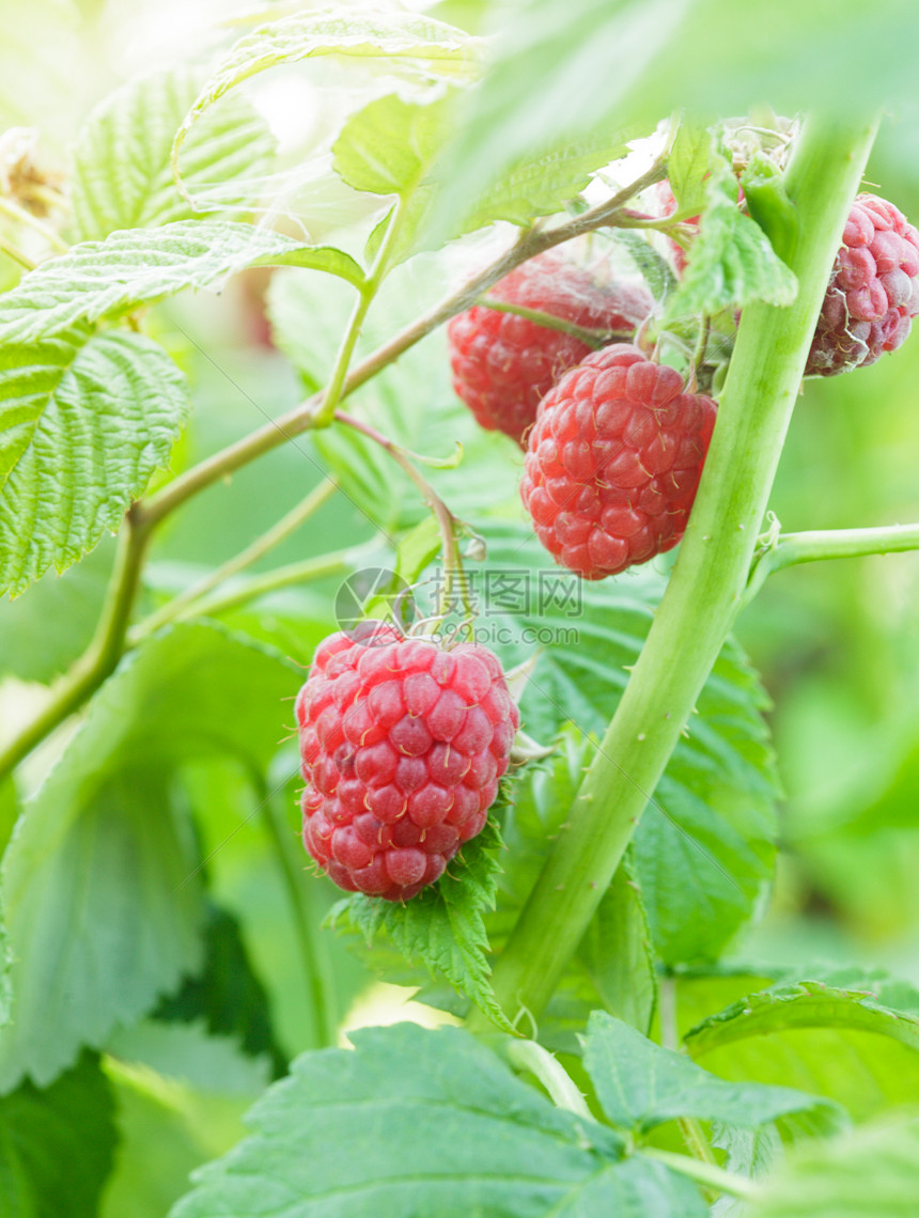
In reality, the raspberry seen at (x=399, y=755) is 0.019 m wide.
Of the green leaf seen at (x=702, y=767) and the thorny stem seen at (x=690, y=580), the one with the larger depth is the green leaf.
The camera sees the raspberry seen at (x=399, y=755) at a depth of 0.155 m.
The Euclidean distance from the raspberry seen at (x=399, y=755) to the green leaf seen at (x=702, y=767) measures 0.054 m.
